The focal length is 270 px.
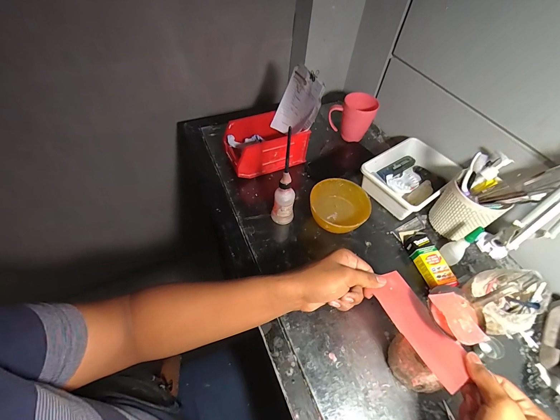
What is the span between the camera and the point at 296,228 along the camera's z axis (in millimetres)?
531

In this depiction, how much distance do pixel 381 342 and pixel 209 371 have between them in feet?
1.12

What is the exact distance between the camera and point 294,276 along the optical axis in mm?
355

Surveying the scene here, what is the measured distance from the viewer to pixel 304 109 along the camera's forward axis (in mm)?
557

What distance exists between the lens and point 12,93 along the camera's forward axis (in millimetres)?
614

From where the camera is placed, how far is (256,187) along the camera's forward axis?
58.4cm

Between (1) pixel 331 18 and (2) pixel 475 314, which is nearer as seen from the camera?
(2) pixel 475 314

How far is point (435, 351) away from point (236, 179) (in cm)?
45.4

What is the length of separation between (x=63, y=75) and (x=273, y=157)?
0.49 metres

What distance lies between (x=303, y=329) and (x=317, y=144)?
482 mm

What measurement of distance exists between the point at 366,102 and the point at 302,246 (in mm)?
377

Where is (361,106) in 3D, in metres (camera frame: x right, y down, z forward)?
(0.190, -0.242, 0.635)

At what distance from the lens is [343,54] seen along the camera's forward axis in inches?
29.47

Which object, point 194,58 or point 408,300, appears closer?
point 408,300

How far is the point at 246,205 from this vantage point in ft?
1.83

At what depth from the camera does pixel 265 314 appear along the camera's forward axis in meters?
0.37

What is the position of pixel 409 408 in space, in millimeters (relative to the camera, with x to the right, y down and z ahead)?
(173, 266, 364)

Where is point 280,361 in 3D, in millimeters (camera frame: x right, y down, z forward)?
(0, 218, 392)

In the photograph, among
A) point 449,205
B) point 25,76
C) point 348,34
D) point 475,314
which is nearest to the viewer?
point 475,314

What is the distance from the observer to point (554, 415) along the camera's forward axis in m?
0.37

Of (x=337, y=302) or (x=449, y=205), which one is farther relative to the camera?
(x=449, y=205)

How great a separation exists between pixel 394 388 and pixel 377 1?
0.83 meters

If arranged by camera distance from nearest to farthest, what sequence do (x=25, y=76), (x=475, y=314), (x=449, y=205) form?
(x=475, y=314), (x=449, y=205), (x=25, y=76)
